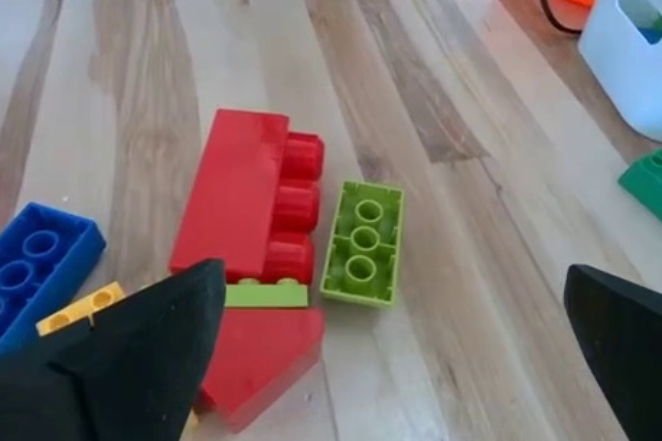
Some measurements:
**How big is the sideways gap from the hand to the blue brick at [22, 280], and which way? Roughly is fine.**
15 cm to the left

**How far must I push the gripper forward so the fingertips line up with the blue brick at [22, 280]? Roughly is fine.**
7 cm

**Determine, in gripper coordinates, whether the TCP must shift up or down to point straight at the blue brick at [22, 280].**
down

